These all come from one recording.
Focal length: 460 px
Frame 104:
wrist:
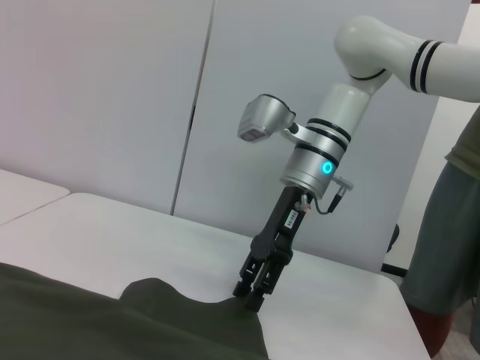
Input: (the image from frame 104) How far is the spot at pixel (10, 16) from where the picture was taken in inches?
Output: 31.1in or so.
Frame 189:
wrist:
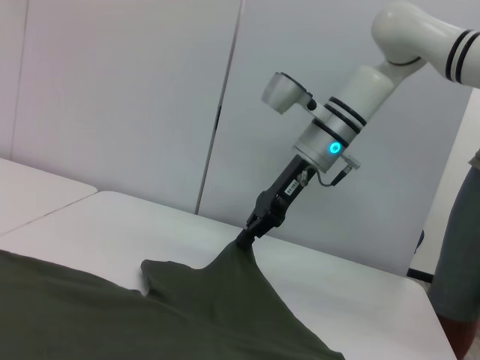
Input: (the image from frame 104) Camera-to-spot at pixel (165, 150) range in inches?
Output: 32.0in from the camera.
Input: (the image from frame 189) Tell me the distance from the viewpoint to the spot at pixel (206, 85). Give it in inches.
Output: Roughly 31.0in from the viewpoint.
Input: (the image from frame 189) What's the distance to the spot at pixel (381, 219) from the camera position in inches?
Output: About 31.0in.
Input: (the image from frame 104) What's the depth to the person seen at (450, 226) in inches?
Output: It's about 37.0in away.
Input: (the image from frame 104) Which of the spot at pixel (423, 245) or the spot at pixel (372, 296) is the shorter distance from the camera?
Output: The spot at pixel (372, 296) is nearer.
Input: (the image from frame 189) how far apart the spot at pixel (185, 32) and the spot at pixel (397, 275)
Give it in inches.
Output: The distance is about 21.7in.
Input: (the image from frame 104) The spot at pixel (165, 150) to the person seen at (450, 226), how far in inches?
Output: Looks like 23.4in.
